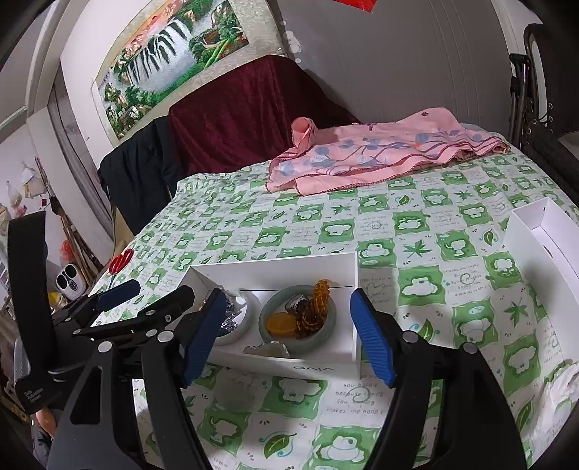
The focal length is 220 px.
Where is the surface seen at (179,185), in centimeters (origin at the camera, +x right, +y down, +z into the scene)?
(-38.1, -18.3, 70.4)

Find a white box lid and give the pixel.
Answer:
[546,231]

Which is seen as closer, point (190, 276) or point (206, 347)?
point (206, 347)

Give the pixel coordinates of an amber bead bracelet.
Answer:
(315, 307)

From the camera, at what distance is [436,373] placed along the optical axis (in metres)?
0.06

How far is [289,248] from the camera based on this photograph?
10.95 inches

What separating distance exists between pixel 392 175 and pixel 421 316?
0.802ft

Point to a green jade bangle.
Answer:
(328, 327)

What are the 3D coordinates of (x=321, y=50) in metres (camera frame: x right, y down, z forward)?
(0.106, -0.581, 0.504)

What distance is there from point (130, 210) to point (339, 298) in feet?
3.52

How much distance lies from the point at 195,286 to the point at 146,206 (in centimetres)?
85.4

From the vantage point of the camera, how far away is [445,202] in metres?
0.24

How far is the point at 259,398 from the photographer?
141 millimetres

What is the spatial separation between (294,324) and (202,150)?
628mm

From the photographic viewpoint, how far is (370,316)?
8.9 centimetres

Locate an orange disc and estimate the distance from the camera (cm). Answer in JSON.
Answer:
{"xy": [280, 323], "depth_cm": 18.5}

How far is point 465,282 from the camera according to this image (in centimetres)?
15.2

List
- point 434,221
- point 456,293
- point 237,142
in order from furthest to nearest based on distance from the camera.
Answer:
1. point 237,142
2. point 434,221
3. point 456,293

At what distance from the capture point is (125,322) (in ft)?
0.33

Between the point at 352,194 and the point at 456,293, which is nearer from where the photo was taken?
the point at 456,293

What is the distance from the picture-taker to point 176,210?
541mm

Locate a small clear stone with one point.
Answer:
(266, 349)
